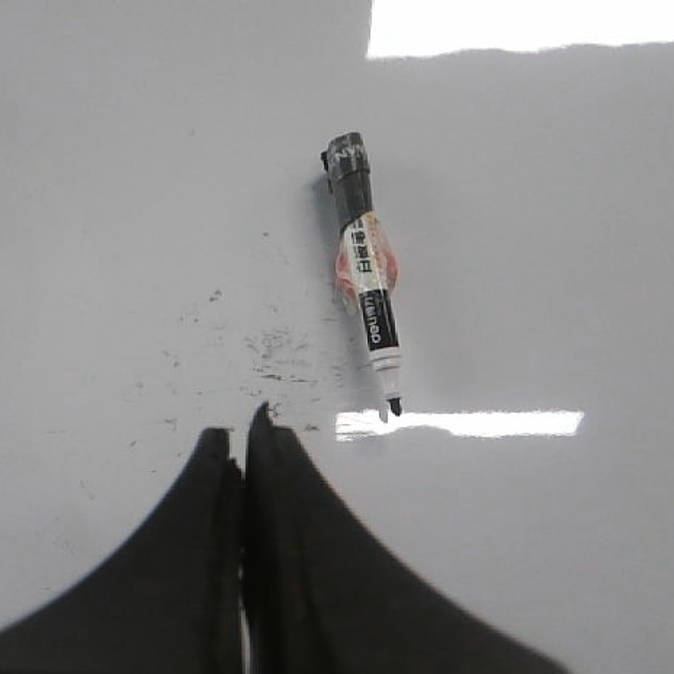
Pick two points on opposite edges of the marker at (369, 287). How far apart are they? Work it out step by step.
Real span ~ 13.2 cm
Edges: (344, 135), (389, 407)
Span in the image = sqrt((389 - 344)**2 + (407 - 135)**2) = 276 px
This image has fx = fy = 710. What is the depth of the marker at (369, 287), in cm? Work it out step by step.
Distance from the camera = focal length * real span / span in the image = 710 * 13.2 / 276 = 34.0 cm
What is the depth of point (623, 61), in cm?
37.4
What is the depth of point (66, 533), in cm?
34.2
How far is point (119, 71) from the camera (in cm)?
38.8
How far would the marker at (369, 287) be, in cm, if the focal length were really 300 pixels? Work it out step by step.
Distance from the camera = focal length * real span / span in the image = 300 * 13.2 / 276 = 14.3 cm
